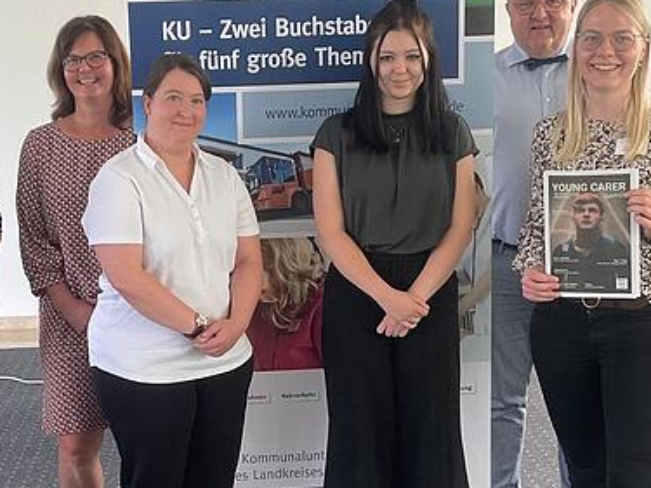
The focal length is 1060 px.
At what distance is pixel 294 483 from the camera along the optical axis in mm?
3033

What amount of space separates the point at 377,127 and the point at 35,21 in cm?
380

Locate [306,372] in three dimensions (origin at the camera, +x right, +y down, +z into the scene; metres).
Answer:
(-0.05, 0.36, 2.98)

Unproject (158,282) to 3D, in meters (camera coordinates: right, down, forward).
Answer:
(-0.39, 0.09, 2.48)

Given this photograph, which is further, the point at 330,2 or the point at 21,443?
the point at 21,443

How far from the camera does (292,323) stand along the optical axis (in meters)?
2.96

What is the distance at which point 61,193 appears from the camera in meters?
2.80

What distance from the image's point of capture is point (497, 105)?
3288 mm

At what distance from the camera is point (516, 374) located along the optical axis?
3.34m

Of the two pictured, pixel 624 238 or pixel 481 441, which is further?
pixel 481 441

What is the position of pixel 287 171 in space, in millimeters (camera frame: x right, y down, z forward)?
(-106, -199, 2903)

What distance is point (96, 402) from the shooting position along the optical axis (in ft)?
9.38

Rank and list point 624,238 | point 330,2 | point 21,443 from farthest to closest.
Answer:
1. point 21,443
2. point 330,2
3. point 624,238

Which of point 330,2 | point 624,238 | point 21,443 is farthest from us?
point 21,443

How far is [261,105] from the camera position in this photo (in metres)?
2.87

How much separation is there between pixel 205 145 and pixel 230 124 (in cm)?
9

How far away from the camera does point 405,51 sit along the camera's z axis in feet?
8.53

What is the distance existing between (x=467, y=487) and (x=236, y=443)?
638 millimetres

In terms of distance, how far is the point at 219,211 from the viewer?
2.58 metres

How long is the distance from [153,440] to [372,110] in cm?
97

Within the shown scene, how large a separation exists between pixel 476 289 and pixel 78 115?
1.20 metres

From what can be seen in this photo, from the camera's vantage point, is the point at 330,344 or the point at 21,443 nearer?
the point at 330,344

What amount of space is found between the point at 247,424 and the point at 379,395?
1.57ft
